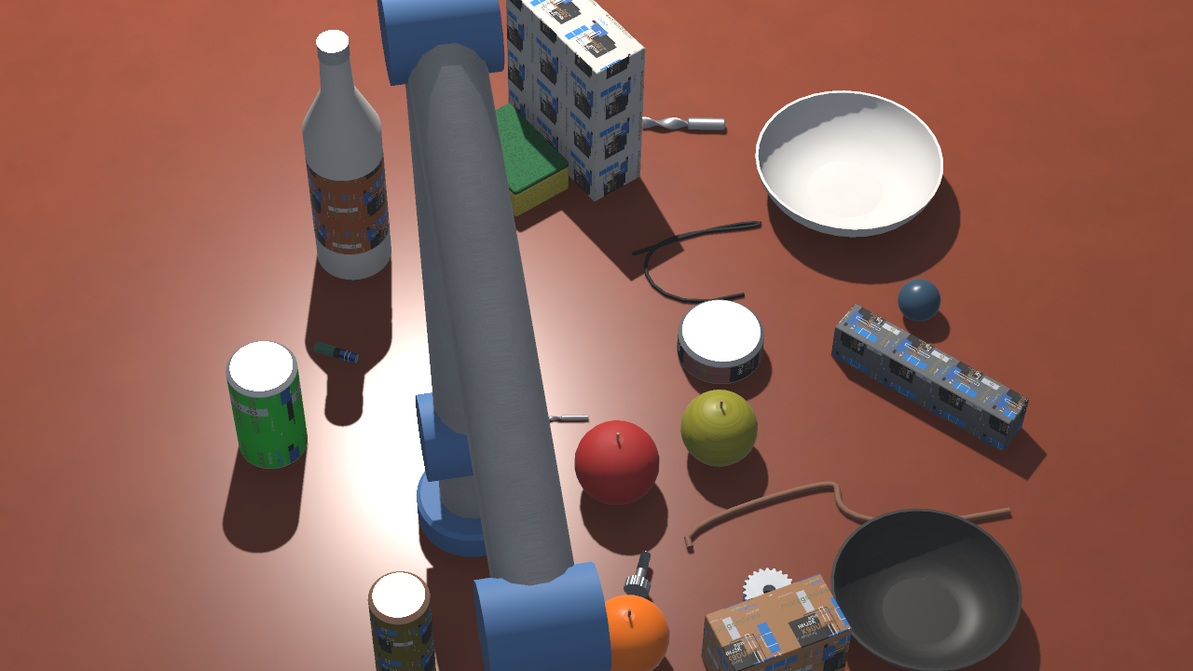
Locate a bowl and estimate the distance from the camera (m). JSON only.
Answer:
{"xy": [926, 590], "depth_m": 2.193}

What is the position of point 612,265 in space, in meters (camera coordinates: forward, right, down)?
(2.435, 0.017, -0.072)

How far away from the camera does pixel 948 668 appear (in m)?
2.10

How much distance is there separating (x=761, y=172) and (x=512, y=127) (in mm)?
267

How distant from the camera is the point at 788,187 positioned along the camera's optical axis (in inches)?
98.10

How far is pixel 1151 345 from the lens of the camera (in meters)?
2.38

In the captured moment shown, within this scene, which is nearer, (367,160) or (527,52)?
(367,160)

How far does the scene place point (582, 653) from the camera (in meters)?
1.69

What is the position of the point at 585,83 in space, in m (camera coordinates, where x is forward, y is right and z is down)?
(2.368, -0.011, -0.251)

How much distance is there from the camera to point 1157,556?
222.3cm

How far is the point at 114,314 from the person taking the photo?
7.830 ft

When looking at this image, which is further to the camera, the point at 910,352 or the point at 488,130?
the point at 910,352

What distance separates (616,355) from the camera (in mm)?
2362

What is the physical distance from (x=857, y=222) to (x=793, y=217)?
84mm

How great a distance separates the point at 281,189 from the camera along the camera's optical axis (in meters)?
2.49

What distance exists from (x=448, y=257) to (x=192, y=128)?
2.833 feet

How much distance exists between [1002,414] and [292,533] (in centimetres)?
68.1
